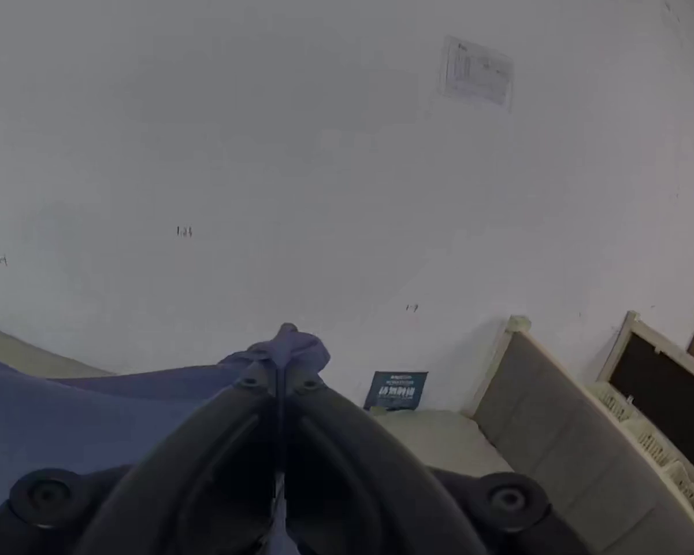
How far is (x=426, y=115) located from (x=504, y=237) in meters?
0.401

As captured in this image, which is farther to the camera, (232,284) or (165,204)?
(232,284)

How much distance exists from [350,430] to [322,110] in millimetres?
715

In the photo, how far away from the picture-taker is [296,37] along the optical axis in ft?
1.937

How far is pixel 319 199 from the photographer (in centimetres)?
73.6

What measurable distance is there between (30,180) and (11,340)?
0.562 metres

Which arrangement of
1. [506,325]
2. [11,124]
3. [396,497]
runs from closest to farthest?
[396,497], [11,124], [506,325]

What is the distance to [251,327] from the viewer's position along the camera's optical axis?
2.701 feet

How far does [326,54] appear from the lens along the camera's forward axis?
2.025 ft

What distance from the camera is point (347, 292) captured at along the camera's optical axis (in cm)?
83.4

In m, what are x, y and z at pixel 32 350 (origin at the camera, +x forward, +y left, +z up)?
(0.703, 0.966, -0.289)

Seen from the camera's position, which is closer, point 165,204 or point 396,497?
point 396,497

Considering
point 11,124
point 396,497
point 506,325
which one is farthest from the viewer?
point 506,325

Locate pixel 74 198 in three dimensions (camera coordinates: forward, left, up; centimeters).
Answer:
(61.5, 68.3, 17.7)

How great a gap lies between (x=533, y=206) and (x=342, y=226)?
1.852ft

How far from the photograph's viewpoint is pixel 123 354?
2.596 ft

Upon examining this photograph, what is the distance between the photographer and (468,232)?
0.837 meters

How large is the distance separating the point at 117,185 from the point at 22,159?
1.114 feet

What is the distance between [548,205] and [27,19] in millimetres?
1613

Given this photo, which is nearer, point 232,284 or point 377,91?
point 377,91

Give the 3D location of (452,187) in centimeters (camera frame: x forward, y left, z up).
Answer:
(78.4, -27.0, 21.6)

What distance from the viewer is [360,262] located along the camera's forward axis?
2.661 ft

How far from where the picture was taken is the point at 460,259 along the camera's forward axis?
2.826 ft
